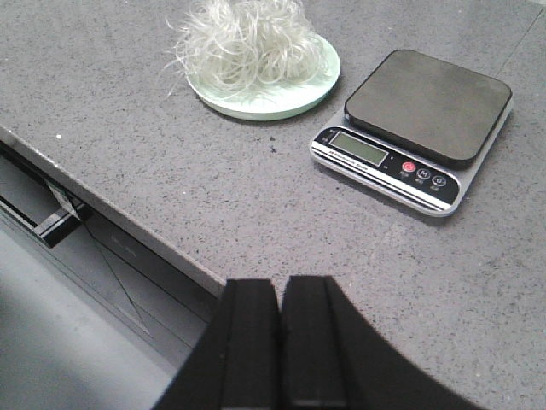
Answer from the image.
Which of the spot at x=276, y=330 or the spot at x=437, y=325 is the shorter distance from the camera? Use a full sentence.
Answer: Looking at the spot at x=276, y=330 and the spot at x=437, y=325, the camera sits closer to the spot at x=276, y=330.
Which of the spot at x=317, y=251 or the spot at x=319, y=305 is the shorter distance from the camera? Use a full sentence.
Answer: Looking at the spot at x=317, y=251 and the spot at x=319, y=305, the camera sits closer to the spot at x=319, y=305.
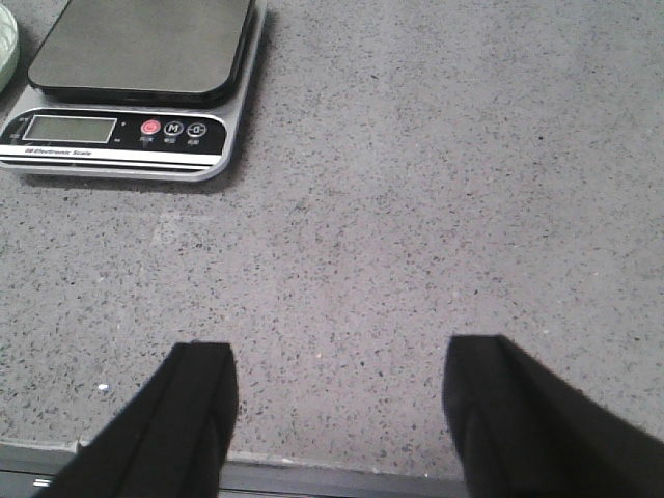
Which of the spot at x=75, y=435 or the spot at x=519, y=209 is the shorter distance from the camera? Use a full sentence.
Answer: Looking at the spot at x=75, y=435 and the spot at x=519, y=209, the camera sits closer to the spot at x=75, y=435.
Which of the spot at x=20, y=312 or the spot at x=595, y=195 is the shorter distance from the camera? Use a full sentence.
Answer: Looking at the spot at x=20, y=312 and the spot at x=595, y=195, the camera sits closer to the spot at x=20, y=312.
